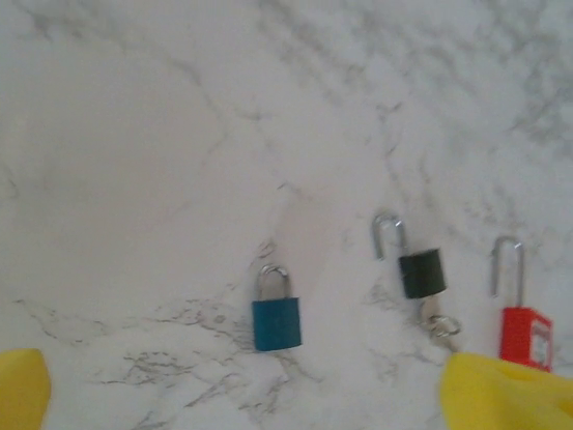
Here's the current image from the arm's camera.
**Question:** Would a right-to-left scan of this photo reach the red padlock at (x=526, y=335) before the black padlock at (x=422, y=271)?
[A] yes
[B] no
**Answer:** A

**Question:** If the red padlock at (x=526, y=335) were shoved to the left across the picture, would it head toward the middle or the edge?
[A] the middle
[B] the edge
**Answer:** A

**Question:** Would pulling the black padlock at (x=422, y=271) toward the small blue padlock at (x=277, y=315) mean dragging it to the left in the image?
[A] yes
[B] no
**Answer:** A

